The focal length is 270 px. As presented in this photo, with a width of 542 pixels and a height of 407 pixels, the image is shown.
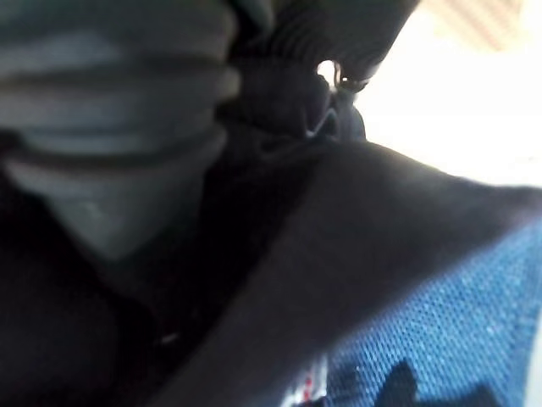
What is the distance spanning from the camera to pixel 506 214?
0.262 feet

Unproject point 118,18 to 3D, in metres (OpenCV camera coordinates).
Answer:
(-0.027, -0.038, 0.051)

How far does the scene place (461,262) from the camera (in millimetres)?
77

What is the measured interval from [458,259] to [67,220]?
104 millimetres

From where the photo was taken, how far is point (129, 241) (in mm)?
73

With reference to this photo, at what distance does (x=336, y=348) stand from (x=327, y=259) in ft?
0.08

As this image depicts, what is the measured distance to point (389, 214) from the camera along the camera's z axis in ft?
0.27

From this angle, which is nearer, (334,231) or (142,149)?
(142,149)

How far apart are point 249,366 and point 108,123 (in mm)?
62

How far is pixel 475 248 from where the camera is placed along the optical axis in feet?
0.25

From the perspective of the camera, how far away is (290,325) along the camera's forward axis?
0.228 ft

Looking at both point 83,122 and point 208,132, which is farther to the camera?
point 208,132

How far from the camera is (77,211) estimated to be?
0.201 feet

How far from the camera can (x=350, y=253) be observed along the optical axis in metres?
0.08

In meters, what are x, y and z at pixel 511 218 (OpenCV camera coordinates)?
(0.076, 0.001, 0.079)

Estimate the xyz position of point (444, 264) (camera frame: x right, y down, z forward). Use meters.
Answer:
(0.053, 0.014, 0.076)

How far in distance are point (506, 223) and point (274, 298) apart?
2.85 inches

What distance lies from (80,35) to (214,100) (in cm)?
3.0

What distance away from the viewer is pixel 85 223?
0.06 meters
